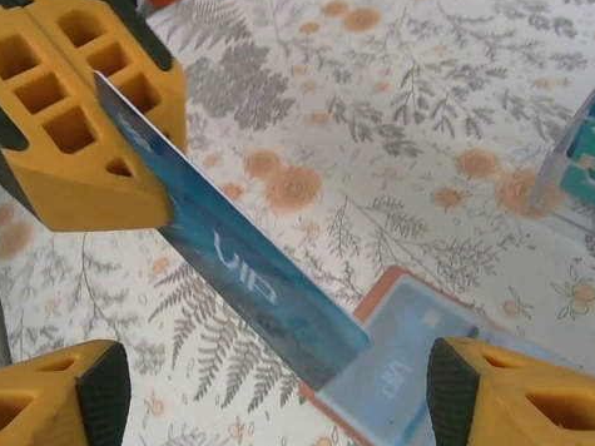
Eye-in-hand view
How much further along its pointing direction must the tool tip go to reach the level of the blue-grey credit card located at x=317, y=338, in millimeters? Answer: Roughly 17 mm
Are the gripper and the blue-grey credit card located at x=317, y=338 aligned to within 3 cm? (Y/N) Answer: Y
